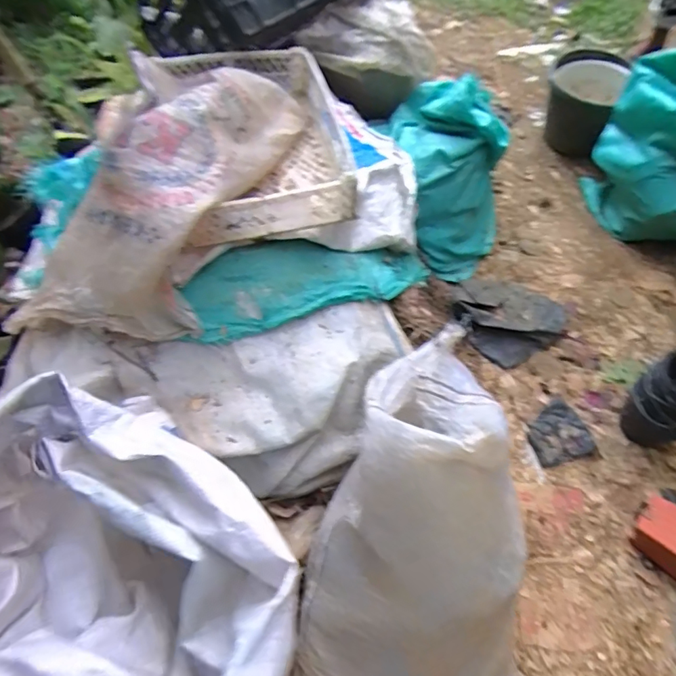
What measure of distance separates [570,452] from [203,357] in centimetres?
90.0

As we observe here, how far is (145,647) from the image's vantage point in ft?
1.65

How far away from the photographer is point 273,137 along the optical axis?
3.594ft

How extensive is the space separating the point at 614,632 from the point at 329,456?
702 millimetres

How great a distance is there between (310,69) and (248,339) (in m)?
0.72

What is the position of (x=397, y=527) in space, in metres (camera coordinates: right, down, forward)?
(0.088, 0.271, 0.695)

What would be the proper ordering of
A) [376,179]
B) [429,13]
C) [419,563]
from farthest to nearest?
[429,13], [376,179], [419,563]

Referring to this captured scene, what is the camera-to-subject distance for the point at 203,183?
923mm

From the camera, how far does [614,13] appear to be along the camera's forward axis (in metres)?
2.17

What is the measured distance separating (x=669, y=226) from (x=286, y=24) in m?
1.27

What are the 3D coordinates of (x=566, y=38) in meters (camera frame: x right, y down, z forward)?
(1.055, -1.382, 2.115)

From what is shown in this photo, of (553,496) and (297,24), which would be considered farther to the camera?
(297,24)

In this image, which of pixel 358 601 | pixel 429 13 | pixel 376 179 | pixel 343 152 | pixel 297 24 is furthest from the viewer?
pixel 429 13

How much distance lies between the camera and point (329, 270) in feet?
3.70

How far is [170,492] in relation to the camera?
0.49 meters

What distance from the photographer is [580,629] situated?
3.254 ft

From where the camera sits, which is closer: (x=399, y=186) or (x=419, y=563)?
(x=419, y=563)

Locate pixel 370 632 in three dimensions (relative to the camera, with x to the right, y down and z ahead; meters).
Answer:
(0.053, 0.461, 0.766)

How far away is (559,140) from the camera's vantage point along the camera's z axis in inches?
69.16

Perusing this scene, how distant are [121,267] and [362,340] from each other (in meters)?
0.48

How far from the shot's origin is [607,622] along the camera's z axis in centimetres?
99.5

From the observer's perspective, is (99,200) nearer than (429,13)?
Yes

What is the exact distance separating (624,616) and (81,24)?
96.04 inches
